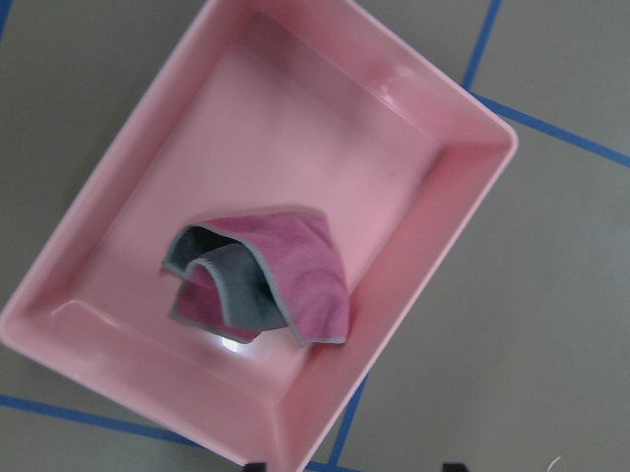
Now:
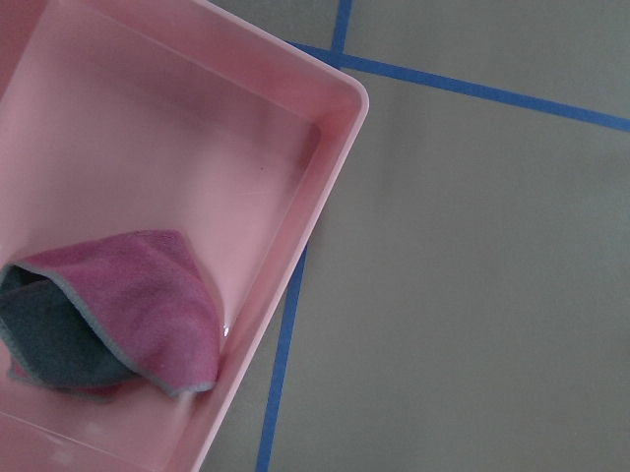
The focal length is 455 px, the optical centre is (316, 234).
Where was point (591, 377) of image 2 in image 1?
[583, 372]
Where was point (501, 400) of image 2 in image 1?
[511, 388]
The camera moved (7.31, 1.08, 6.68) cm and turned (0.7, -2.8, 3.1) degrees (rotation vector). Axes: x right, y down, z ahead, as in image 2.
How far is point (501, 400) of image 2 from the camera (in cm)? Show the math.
Same point in image 1: (511, 388)
Lens distortion: small
Without the rotation = (511, 388) rotated by (-0.7, 2.8, -3.1) degrees = (547, 386)
Shift in x = 547 - 501 = 46 px
Pixels from centre = 547 - 316 = 231 px
Depth = (focal length * move right - pixels from centre * move ahead) / shift = (455 * 7.31 - 231 * 6.68) / 46 = (3326.05 - 1543.08) / 46 = 1782.97 / 46 = 38.8 cm
